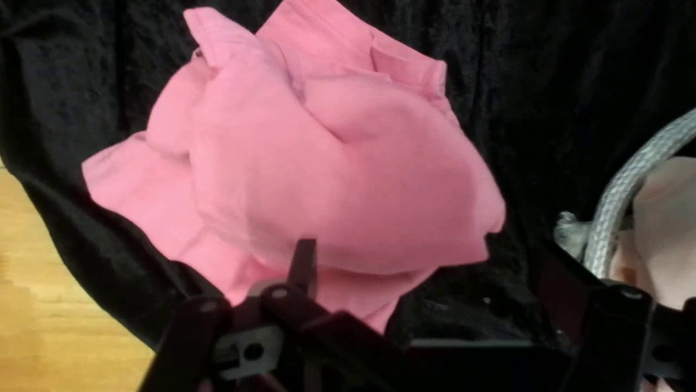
- What depth would a depth sensor at the camera report for the pink cloth at (x=326, y=136)? No need to be exact.
- About 6in.
- Which is the closer of the two, the spot at (x=428, y=155) or the spot at (x=552, y=54)?
- Closer: the spot at (x=428, y=155)
- What's the range from the camera to the spot at (x=528, y=35)? No need to be exact.
- 9in or so.
- Quick one: depth of the spot at (x=371, y=290)? No need to be exact.
- Maybe 7in.
- I need to know: is the spot at (x=140, y=302) over 6in from the camera?
- Yes.
- distance from camera to the spot at (x=514, y=37)? No need to be exact.
- Roughly 9in from the viewpoint.
- I want to know how far the spot at (x=32, y=228) is from the camera. No need to be exact.
- That's 10in.
